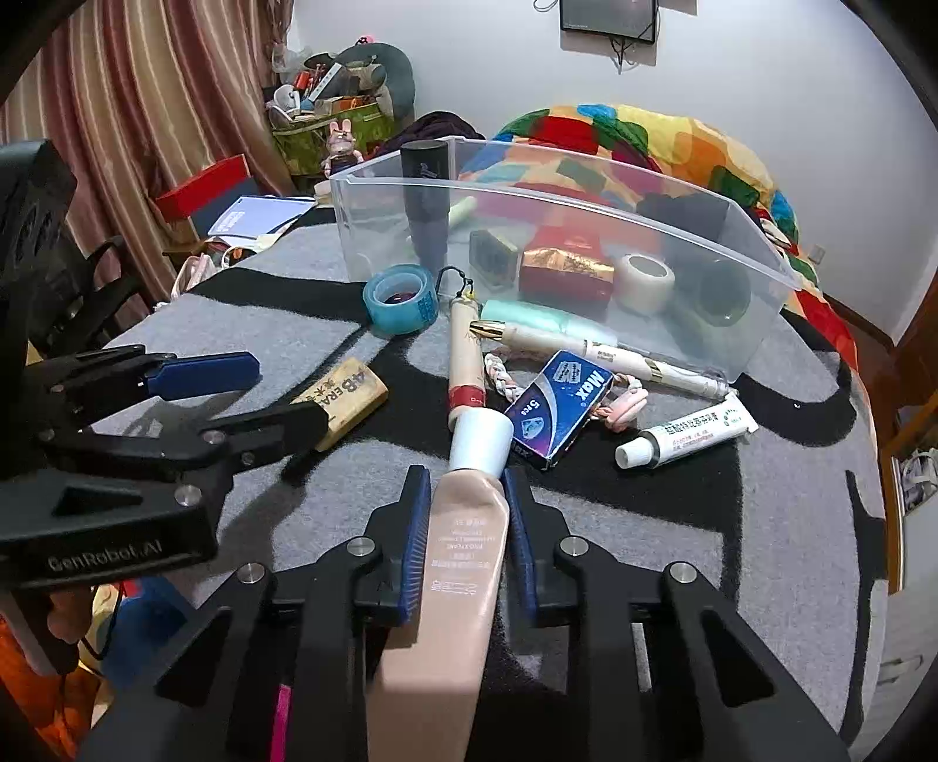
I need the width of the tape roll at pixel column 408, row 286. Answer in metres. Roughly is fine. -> 0.04 metres
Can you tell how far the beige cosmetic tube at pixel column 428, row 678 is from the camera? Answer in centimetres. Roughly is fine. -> 6 centimetres
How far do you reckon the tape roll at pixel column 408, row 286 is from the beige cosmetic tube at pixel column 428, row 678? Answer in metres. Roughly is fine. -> 0.18 metres
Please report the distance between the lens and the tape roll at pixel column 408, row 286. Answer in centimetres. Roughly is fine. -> 19 centimetres
